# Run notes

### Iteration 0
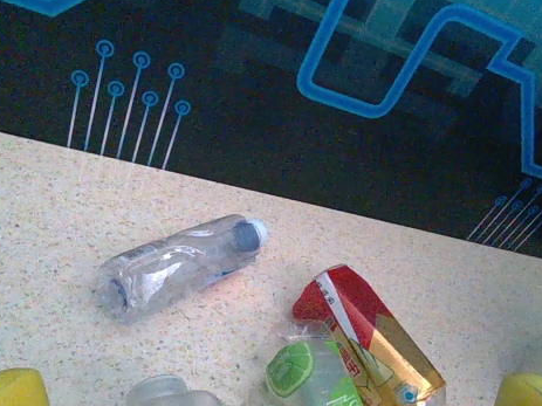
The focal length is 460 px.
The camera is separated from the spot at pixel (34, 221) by 0.414 m.

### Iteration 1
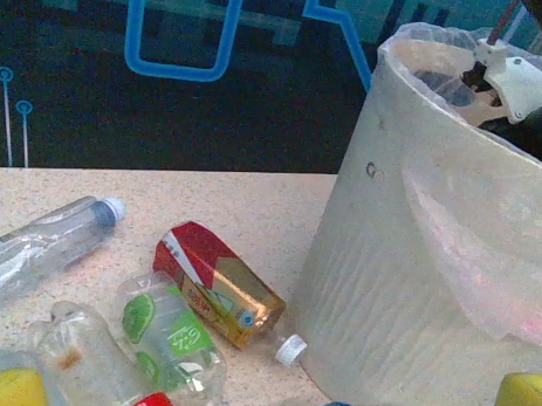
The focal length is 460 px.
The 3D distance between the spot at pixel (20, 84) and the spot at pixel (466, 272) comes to 0.509 m.
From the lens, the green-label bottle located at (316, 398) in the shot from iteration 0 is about 0.321 m away.

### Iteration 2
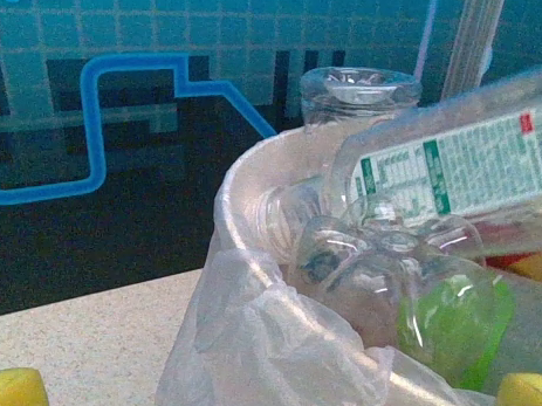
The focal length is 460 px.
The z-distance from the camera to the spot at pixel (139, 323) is 0.538 m.
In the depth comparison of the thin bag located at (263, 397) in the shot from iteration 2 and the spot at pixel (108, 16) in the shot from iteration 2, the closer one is the thin bag located at (263, 397) in the shot from iteration 2.
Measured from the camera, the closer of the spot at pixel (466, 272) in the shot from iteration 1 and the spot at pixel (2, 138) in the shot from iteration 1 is the spot at pixel (466, 272) in the shot from iteration 1.
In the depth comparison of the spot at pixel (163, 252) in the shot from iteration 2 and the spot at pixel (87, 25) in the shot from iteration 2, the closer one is the spot at pixel (87, 25) in the shot from iteration 2.
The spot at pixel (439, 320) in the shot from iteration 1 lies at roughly 0.328 m from the camera.
